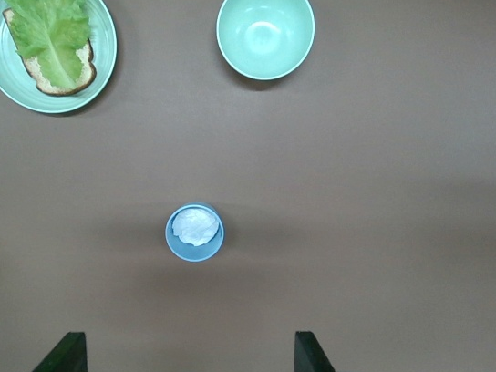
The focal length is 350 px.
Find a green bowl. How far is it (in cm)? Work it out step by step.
Position in the image: (264, 27)
Endpoints: (216, 31), (314, 31)
Size in the image = 314 - 216 = 98 px
Actual size ≈ 13.5 cm
Depth = focal length × actual size / size in the image = 350 × 13.5 / 98 = 48.2 cm
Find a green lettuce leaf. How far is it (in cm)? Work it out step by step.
Position in the image: (50, 27)
Endpoints: (12, 35), (89, 35)
Size in the image = 89 - 12 = 77 px
Actual size ≈ 10.9 cm
Depth = focal length × actual size / size in the image = 350 × 10.9 / 77 = 49.5 cm
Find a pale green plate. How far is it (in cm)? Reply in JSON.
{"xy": [4, 65], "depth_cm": 52.2}
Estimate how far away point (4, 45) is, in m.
0.519
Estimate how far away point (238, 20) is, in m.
0.509
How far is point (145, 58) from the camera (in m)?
0.534
